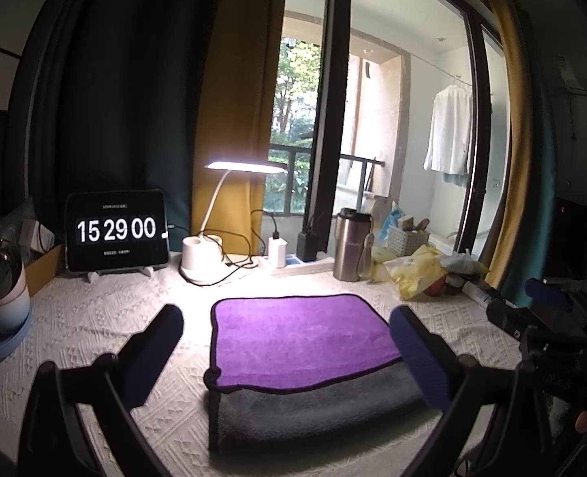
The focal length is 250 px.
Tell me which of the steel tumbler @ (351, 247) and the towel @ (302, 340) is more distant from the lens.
the steel tumbler

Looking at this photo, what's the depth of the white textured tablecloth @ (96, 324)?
about 28.3 cm

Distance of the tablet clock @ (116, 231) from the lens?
about 44.5 cm

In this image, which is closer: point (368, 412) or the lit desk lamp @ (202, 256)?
point (368, 412)

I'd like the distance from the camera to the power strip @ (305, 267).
about 59.4 cm

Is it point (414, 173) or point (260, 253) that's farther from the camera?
point (414, 173)

